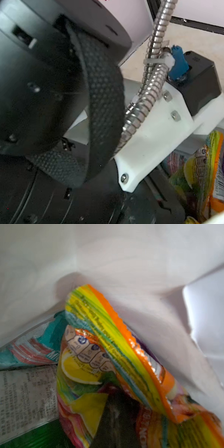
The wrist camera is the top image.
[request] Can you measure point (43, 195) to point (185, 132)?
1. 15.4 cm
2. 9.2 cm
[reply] 2.
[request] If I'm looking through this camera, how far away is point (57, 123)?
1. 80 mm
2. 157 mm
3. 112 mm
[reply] 3.
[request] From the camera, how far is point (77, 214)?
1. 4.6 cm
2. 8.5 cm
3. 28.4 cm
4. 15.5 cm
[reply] 4.
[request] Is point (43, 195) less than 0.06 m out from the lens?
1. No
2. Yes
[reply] 1.
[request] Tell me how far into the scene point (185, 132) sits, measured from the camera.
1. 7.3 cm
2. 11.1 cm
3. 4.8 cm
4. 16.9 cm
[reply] 4.
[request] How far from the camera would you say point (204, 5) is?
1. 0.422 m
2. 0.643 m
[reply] 2.
